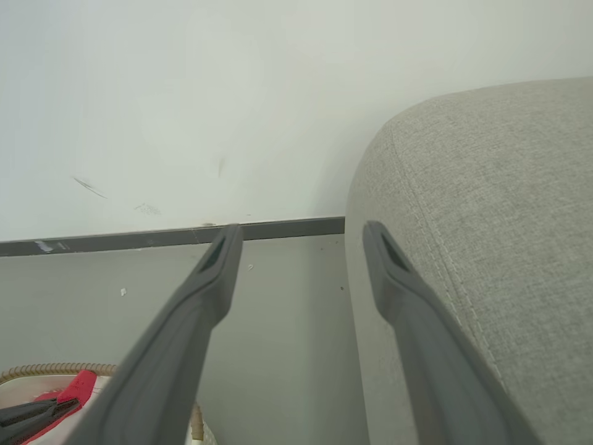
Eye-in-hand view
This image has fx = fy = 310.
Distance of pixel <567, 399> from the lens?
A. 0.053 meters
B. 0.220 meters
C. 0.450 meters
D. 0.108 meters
D
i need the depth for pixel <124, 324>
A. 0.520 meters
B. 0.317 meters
A
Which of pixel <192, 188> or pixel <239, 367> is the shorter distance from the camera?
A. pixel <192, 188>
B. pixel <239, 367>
B
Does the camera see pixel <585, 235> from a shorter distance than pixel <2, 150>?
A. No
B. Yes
B
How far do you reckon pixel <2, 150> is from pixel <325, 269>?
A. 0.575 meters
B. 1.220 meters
A
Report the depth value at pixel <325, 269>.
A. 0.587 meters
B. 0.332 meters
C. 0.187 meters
A
